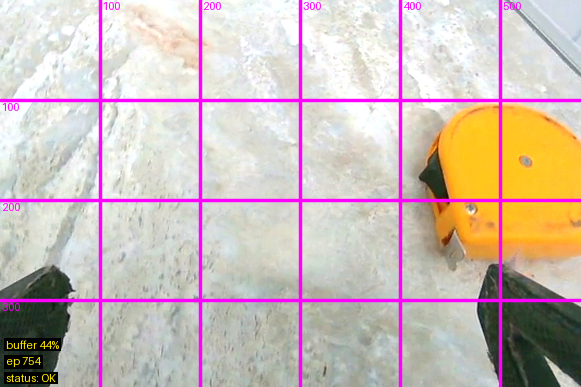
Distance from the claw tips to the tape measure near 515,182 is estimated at 10 centimeters.
